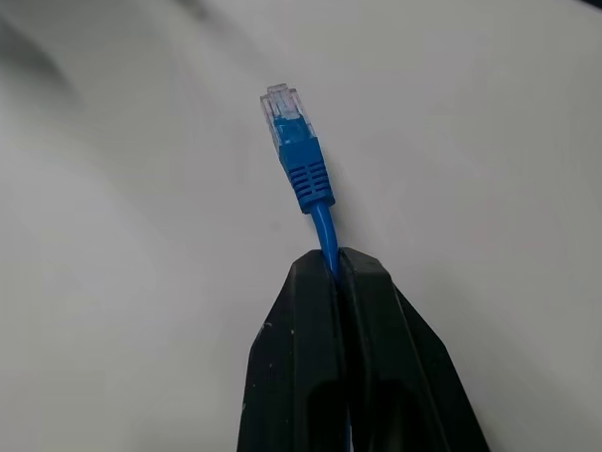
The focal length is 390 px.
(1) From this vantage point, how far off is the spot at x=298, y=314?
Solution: 7 cm.
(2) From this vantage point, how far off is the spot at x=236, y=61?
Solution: 16 cm.
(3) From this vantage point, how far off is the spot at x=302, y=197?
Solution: 11 cm.
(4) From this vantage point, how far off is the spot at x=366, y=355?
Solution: 6 cm.
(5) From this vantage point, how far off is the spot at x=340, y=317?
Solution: 8 cm.
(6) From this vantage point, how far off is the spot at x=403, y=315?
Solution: 7 cm.
